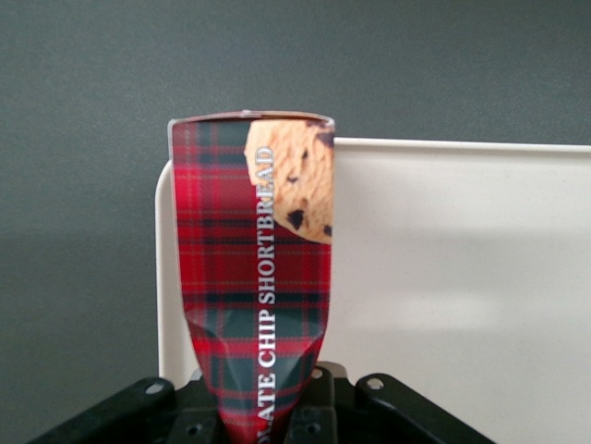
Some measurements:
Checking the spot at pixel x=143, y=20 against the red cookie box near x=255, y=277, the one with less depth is the red cookie box near x=255, y=277.
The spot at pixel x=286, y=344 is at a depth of 0.09 m.
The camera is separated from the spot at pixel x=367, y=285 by 0.20 m.
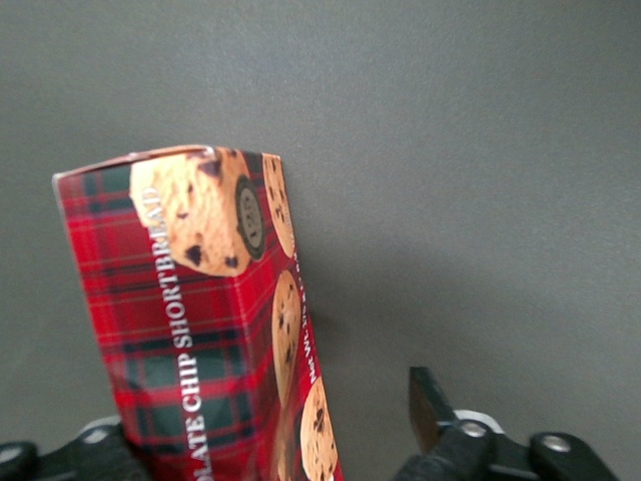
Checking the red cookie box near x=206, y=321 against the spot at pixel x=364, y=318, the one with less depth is the red cookie box near x=206, y=321.
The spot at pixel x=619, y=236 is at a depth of 0.18 m.
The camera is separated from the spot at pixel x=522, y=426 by 0.19 m.
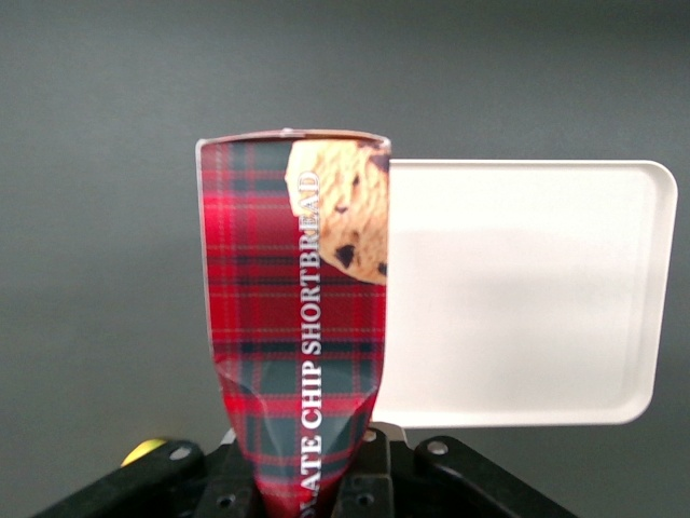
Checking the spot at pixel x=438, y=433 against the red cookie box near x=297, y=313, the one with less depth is the red cookie box near x=297, y=313.
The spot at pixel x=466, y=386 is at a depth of 0.43 m.
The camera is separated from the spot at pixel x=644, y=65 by 0.38 m.
